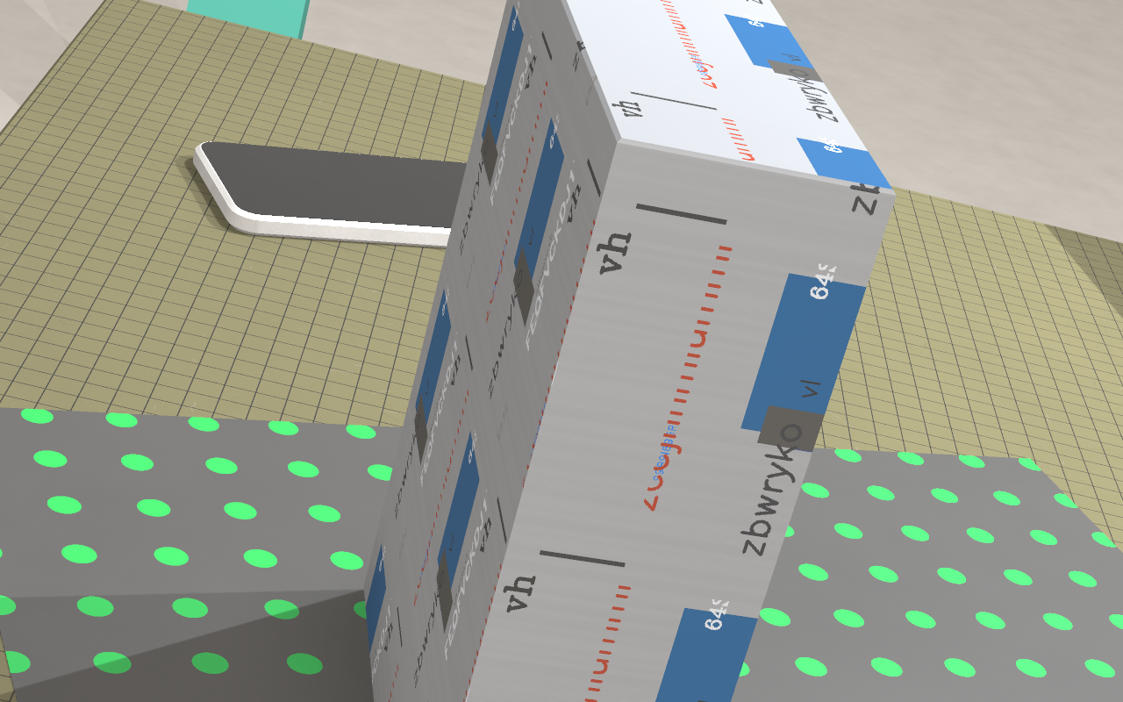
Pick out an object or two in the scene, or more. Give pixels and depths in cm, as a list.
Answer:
- phone [332, 193]: 88.6 cm

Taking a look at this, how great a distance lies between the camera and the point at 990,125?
3.404 m

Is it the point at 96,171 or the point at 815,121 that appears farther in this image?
the point at 96,171

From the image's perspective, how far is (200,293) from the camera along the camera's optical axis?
79.8 centimetres

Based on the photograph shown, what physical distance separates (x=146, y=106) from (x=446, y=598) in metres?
0.466

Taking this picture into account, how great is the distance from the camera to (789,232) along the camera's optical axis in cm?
44.8

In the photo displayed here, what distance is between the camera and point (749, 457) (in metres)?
0.469

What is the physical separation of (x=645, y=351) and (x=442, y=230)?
0.433 m

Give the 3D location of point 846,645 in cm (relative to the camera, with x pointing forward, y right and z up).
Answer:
(68.9, 8.4, -8.7)

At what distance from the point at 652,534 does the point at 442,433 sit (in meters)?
0.105

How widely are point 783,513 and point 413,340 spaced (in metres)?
0.345

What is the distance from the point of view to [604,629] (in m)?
0.483

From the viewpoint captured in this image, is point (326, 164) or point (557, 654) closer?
point (557, 654)

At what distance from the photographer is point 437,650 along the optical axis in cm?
52.7

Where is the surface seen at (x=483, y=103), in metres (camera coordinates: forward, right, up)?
(0.588, -0.020, 0.062)

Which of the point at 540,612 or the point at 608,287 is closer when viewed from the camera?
the point at 608,287

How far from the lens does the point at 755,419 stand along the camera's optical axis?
46.6 cm

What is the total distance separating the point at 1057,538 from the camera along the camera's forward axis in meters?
0.789
